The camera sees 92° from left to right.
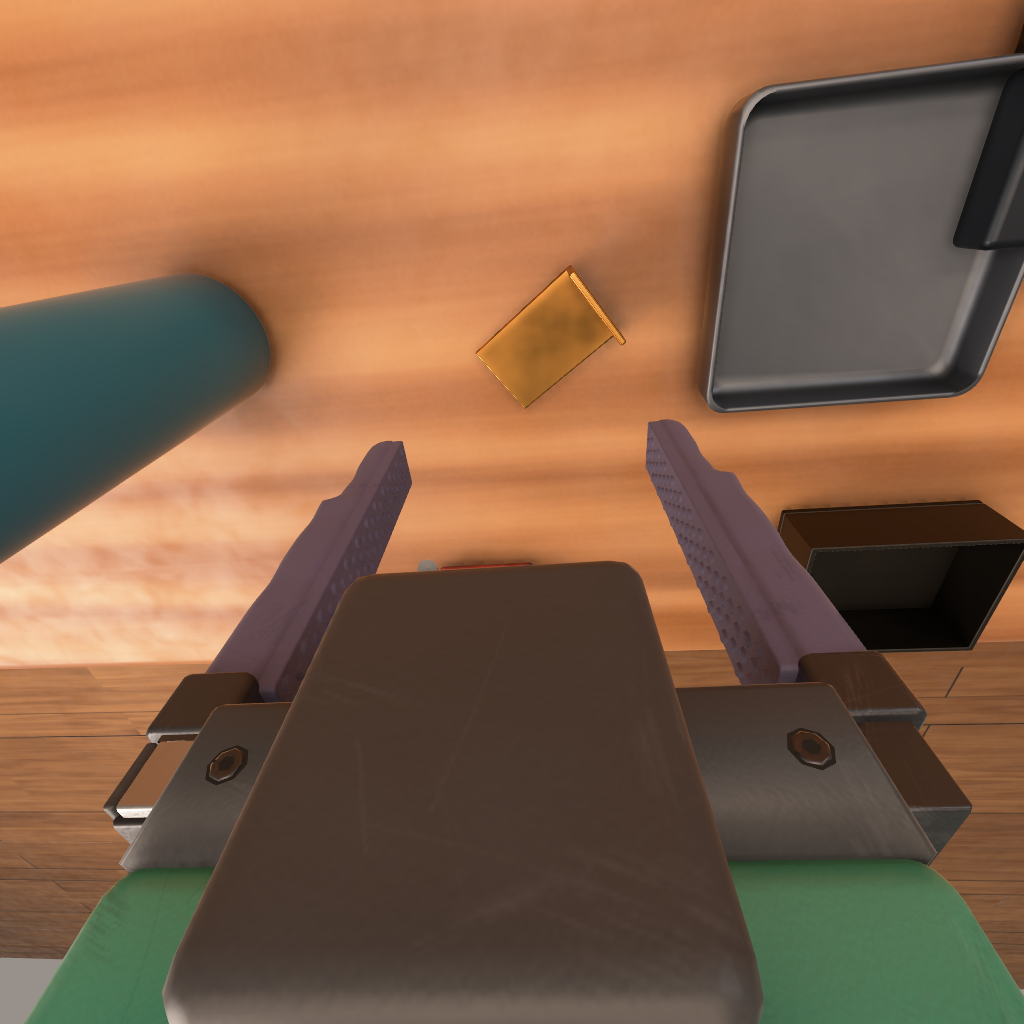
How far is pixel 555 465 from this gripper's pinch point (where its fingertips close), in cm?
11.1

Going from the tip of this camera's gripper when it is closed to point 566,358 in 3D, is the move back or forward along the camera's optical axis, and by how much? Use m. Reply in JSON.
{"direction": "forward", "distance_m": 0.074}

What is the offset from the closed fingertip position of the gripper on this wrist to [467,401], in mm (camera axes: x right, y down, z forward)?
(-28, -38, 91)

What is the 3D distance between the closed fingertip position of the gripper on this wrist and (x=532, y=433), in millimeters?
102

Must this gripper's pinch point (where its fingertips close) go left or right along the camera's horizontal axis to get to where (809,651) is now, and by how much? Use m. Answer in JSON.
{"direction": "right", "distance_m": 0.042}

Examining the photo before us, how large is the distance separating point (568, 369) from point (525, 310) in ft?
0.115

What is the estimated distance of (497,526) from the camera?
0.985 feet

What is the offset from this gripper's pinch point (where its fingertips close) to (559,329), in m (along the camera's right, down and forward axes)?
(0.018, -0.067, 0.067)

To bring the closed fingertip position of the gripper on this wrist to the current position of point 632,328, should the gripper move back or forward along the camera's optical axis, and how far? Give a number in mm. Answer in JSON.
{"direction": "forward", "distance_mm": 68}

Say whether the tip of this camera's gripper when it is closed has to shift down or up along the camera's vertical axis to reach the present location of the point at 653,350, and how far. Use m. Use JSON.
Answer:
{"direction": "up", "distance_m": 0.059}

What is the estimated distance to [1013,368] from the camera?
0.777 feet

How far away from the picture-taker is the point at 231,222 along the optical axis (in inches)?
8.65

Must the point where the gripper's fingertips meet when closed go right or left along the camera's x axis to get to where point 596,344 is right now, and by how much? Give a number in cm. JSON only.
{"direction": "right", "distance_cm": 3.6}

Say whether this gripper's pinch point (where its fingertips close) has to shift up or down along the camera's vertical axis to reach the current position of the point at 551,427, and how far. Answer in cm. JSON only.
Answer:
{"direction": "up", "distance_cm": 2.5}

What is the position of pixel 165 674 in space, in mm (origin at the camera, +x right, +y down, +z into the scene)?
(-1095, 514, 1554)

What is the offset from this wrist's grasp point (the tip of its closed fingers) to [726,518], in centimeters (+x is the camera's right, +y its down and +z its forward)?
(4.3, 2.1, -5.9)

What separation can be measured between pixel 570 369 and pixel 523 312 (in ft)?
0.117

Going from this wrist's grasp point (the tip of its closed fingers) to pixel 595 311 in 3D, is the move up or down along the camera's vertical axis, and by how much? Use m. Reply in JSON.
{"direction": "up", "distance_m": 0.065}

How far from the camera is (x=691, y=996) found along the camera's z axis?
0.023 m

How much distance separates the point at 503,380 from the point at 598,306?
0.061m
